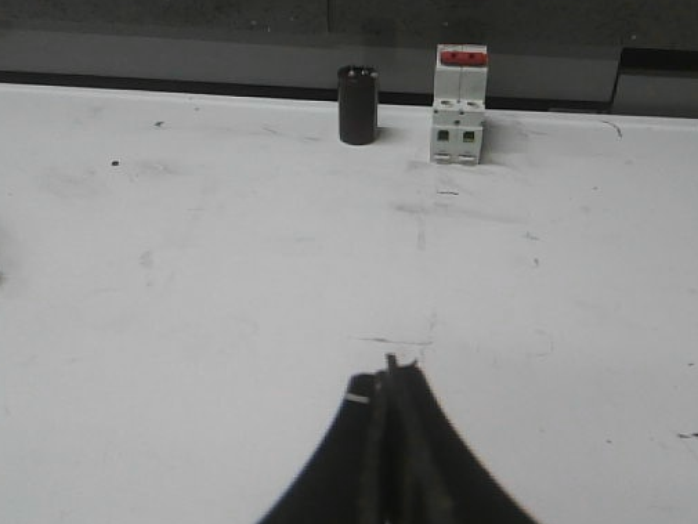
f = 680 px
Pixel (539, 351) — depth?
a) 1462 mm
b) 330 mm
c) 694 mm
b
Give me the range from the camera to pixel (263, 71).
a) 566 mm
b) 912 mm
a
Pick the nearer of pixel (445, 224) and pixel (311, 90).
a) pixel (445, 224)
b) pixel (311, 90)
a
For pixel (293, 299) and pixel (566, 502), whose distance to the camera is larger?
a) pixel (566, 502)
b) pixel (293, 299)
b
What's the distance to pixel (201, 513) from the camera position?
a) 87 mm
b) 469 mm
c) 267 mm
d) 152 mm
c
